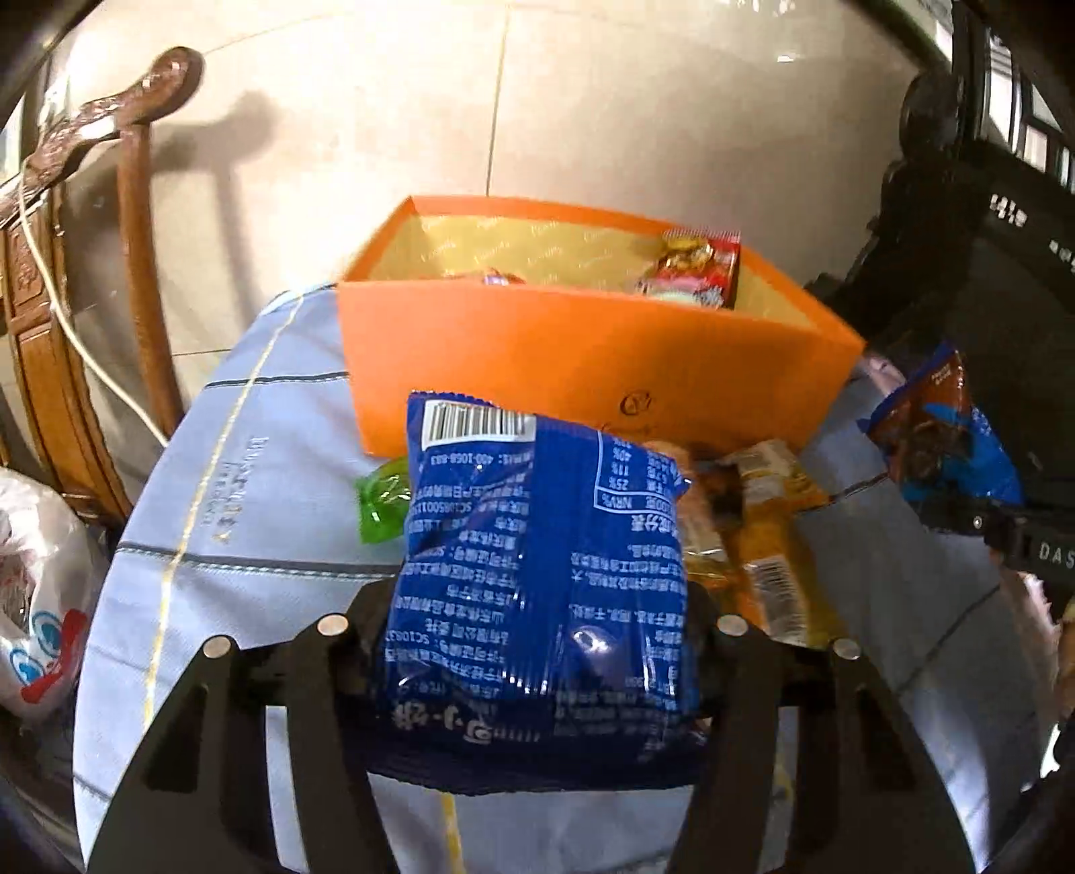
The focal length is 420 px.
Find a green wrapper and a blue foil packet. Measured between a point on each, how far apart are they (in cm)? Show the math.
Green wrapper: pixel (383, 498), depth ≈ 19.2 cm
Blue foil packet: pixel (538, 572), depth ≈ 8.0 cm
Difference in the image plane ≈ 7.3 cm
Depth difference = 19.2 − 8.0 = 11.2 cm
Straight-line distance = √(difference in the image plane² + depth difference²) = √(7.3² + 11.2²) = 13.4 cm
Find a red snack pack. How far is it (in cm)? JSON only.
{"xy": [693, 273], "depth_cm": 35.2}
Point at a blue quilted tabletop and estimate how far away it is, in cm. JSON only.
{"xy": [269, 525], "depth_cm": 19.8}
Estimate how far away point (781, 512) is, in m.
0.202
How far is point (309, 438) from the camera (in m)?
0.249
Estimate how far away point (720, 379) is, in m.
0.225
